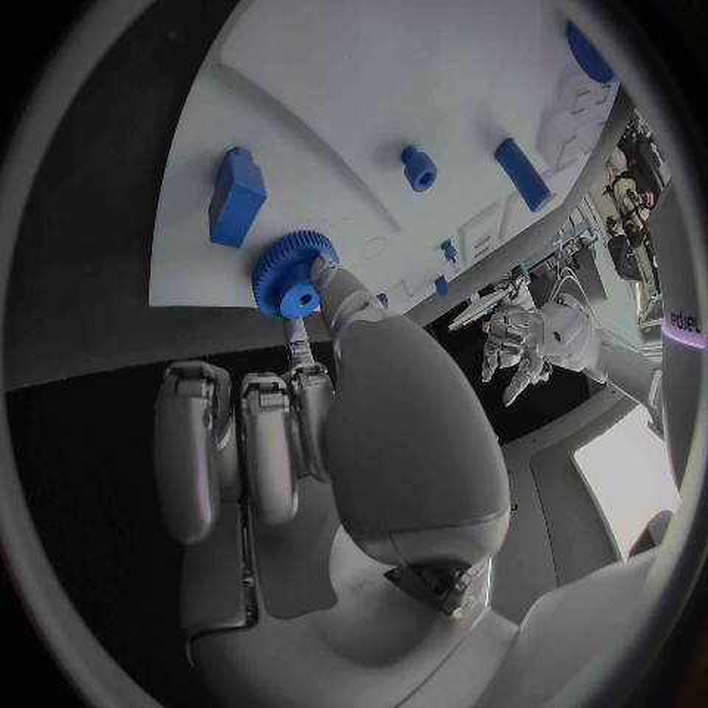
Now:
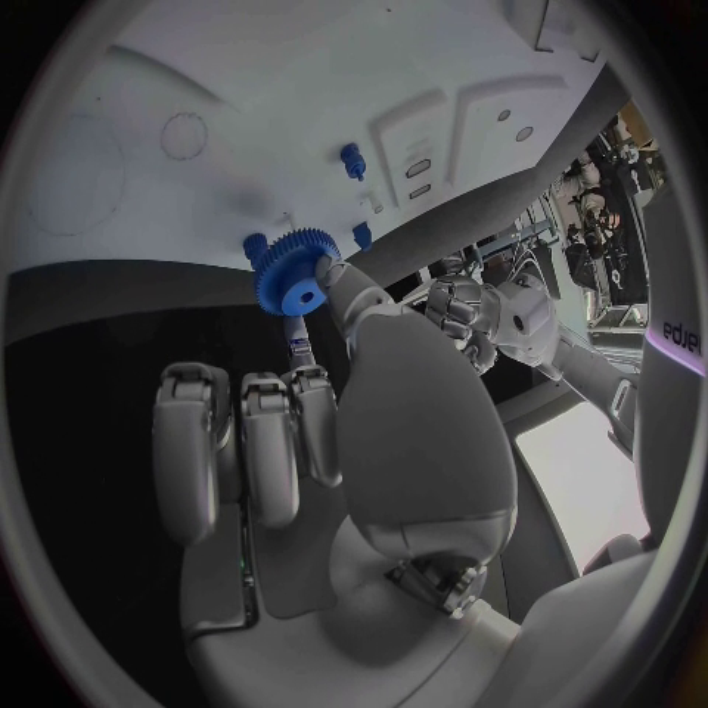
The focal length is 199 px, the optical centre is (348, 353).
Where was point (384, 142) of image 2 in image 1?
[466, 236]
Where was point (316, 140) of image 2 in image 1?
[431, 242]
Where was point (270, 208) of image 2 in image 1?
[395, 278]
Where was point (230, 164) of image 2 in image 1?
[387, 258]
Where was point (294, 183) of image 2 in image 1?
[412, 264]
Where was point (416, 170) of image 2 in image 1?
[481, 242]
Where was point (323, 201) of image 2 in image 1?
[424, 270]
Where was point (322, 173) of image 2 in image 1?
[428, 256]
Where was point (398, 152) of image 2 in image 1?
[473, 238]
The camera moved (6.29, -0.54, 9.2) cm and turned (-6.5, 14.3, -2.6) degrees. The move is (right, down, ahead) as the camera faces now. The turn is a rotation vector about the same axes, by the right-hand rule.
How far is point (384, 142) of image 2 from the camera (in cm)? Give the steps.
Match in image 1: (466, 236)
Lens distortion: too large to triangulate
Depth by eye ≈ 10.3 cm
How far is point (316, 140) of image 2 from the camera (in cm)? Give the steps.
Match in image 1: (431, 242)
Lens distortion: too large to triangulate
Depth by eye ≈ 9.3 cm
